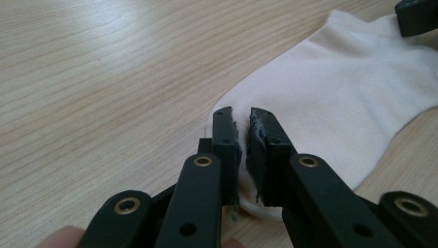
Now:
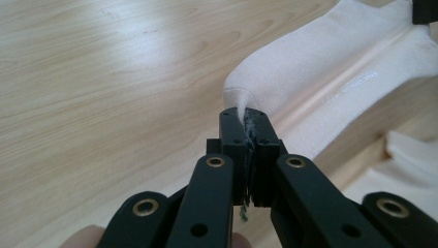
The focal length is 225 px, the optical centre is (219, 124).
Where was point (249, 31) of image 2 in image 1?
out of view
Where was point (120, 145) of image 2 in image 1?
[26, 20]
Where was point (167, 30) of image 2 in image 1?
out of view
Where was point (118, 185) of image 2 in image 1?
[20, 55]
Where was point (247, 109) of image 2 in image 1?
moved
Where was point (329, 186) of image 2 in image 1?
on the gripper
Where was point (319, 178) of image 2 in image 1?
on the gripper
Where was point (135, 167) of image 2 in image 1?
[44, 40]
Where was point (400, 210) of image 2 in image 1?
on the gripper
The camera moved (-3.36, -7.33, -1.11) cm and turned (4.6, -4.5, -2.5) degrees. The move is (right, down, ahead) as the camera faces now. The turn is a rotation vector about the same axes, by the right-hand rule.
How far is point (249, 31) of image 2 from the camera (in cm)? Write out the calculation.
Match in image 1: out of view, so can't triangulate
Depth by eye ≈ 25.3 cm
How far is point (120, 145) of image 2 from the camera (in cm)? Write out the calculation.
Match in image 1: (26, 20)
Lens distortion: small
Without the rotation = (26, 20) rotated by (-4.6, 4.5, 2.5) degrees = (64, 39)
Shift in y = 39 − 145 = -106 px
Pixels from centre = 39 − 124 = -85 px
Depth = (focal length × move down − pixels from centre × move ahead) / shift = (225 × (-7.33) − (-85) × (-1.11)) / (-106) = (-1649.25 − 94.35) / (-106) = -1743.6 / (-106) = 16.4 cm
